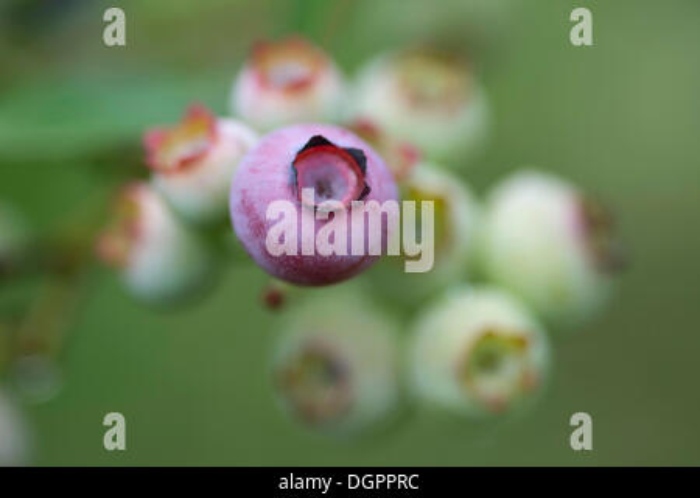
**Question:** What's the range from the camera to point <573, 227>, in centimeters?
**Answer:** 13.5 cm, roughly.

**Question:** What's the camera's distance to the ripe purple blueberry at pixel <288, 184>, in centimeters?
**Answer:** Close to 10.4 cm.

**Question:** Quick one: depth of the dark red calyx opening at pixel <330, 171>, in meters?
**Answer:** About 0.104 m from the camera.

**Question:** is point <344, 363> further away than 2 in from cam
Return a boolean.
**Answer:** True

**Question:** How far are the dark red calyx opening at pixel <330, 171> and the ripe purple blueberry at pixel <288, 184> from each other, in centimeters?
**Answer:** Approximately 0.3 cm.

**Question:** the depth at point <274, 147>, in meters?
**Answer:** The depth is 0.106 m.

